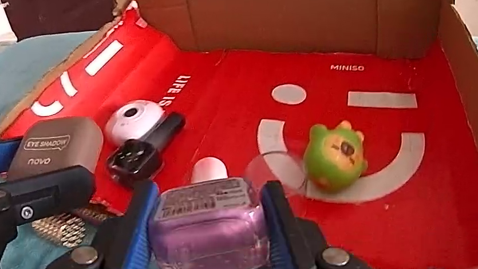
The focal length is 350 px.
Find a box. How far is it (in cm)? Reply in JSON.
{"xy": [379, 139], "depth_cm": 25.6}
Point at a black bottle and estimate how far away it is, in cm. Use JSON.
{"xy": [145, 154], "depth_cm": 26.3}
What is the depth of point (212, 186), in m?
0.114
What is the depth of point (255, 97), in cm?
32.9
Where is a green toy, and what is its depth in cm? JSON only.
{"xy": [336, 156], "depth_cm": 20.7}
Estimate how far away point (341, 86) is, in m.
0.322
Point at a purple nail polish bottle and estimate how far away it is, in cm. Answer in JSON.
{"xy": [208, 228], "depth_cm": 9.6}
